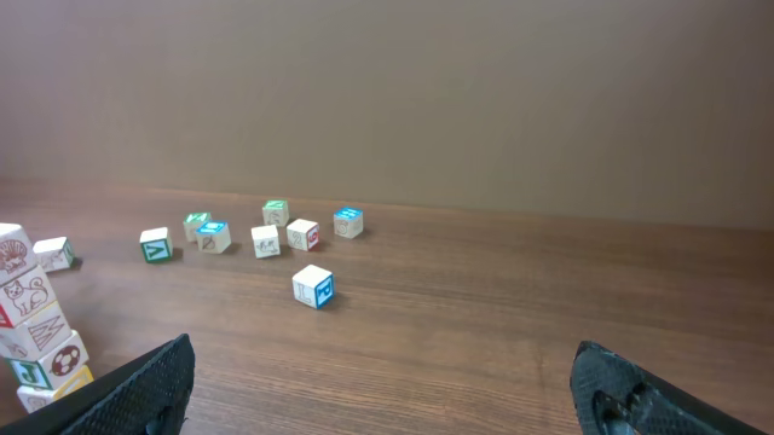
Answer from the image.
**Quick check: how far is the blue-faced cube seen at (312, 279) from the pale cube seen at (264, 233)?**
From the blue-faced cube seen at (312, 279) to the pale cube seen at (264, 233) it is 12.8 cm.

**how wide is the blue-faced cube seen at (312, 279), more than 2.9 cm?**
Yes

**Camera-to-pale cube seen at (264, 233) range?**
Relative to the camera, the pale cube seen at (264, 233) sits at a depth of 49.2 cm.

